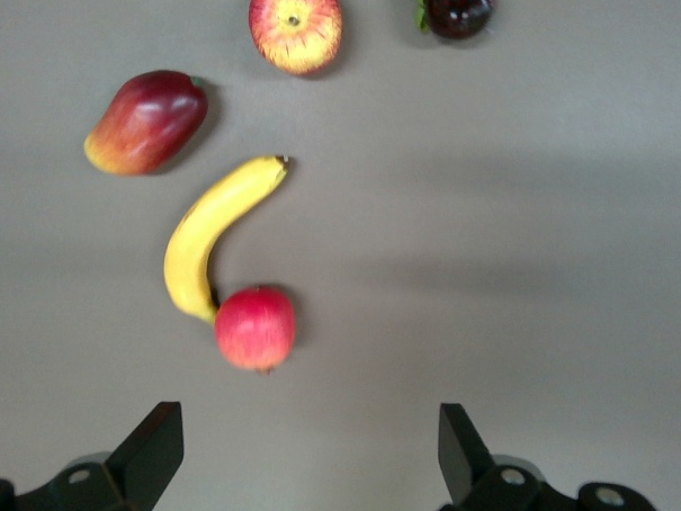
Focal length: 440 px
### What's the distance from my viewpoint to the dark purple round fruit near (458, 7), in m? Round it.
roughly 0.33 m

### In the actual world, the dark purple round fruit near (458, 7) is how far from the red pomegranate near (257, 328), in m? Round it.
roughly 0.31 m

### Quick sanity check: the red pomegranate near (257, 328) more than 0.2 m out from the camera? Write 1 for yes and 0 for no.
1

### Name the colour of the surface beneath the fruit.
Grey

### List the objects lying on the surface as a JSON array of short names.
["mango", "apple", "banana", "pomegranate", "dark purple round fruit"]

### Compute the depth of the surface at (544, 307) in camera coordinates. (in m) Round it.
roughly 0.44 m

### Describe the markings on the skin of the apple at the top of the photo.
Red streaks over yellow

